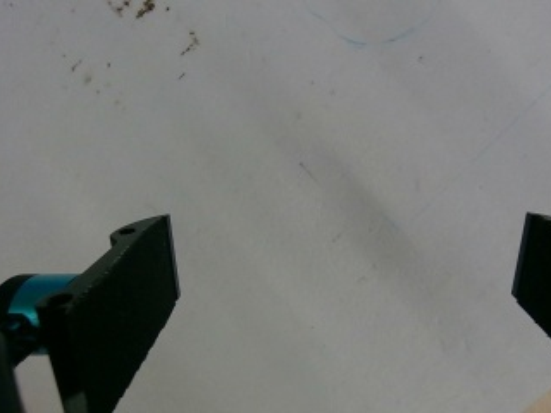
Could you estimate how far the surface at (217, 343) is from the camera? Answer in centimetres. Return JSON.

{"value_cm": 22.6}

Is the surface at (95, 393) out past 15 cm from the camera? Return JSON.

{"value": false}

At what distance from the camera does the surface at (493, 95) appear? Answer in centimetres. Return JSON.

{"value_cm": 19.0}

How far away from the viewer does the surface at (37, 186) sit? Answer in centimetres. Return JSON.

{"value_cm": 23.8}

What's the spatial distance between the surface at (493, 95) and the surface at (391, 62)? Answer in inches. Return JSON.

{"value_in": 2.2}

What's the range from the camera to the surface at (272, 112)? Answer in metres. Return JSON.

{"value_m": 0.210}

